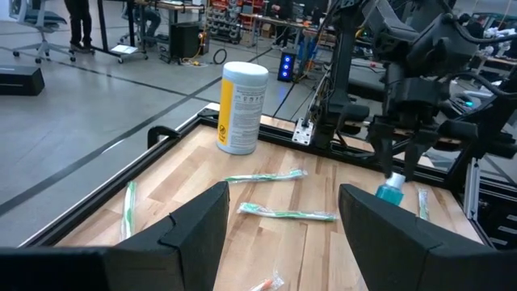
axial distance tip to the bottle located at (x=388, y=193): 0.222 meters
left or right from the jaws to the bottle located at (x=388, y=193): Right
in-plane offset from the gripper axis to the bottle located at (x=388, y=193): 0.167 meters right; 0.127 meters down
